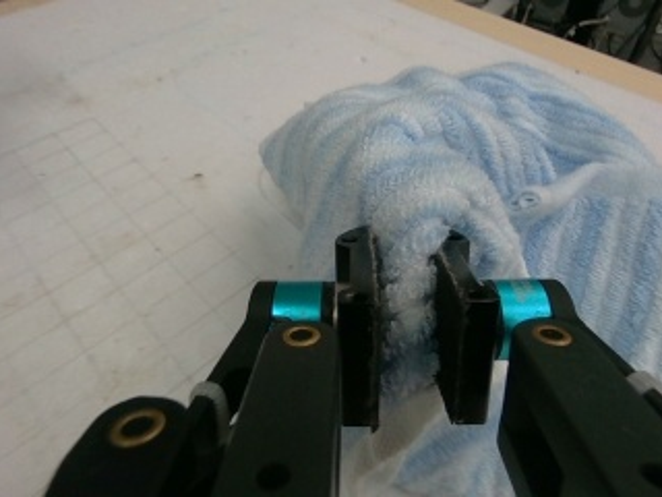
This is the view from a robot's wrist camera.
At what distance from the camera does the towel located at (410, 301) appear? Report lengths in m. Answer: It's 0.092m away.
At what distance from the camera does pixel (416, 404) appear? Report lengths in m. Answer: It's 0.092m away.
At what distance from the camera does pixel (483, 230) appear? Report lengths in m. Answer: It's 0.105m away.
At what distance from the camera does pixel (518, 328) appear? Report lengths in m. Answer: It's 0.069m away.
